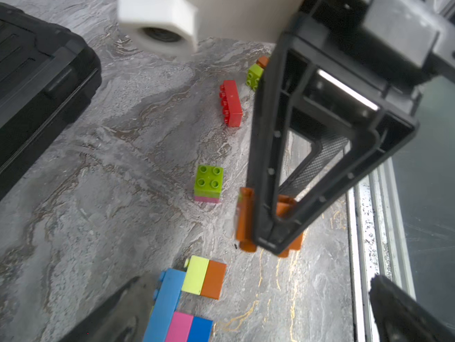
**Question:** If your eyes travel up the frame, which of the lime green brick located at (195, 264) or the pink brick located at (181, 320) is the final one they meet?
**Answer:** the lime green brick

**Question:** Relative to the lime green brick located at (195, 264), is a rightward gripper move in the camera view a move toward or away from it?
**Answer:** away from

